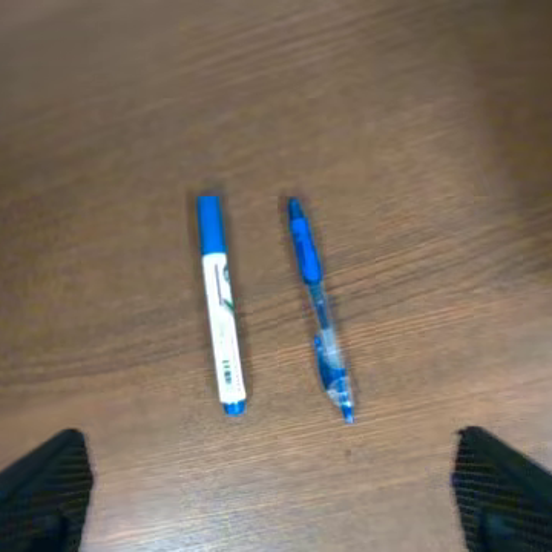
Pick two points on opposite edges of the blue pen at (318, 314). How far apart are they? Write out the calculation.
Physical size ≈ 14.2 cm
Endpoints: (290, 200), (345, 420)
Apparent size = √((345 - 290)² + (420 - 200)²) = 227 px
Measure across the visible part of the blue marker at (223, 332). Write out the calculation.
Physical size ≈ 13.9 cm
Endpoints: (206, 197), (234, 415)
Apparent size = √((234 - 206)² + (415 - 197)²) = 220 px
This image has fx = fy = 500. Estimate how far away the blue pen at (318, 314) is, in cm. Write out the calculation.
Depth = focal length · physical size / apparent size = 500 · 14.2 / 227 = 31.3 cm
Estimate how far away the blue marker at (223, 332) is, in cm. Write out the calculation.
Depth = focal length · physical size / apparent size = 500 · 13.9 / 220 = 31.6 cm
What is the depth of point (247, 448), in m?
0.320
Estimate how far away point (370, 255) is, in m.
0.313
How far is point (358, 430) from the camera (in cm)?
30.8
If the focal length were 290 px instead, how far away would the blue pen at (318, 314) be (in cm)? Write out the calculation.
Depth = focal length · physical size / apparent size = 290 · 14.2 / 227 = 18.1 cm
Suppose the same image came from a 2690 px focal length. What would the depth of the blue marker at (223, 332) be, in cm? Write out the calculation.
Depth = focal length · physical size / apparent size = 2690 · 13.9 / 220 = 170.0 cm
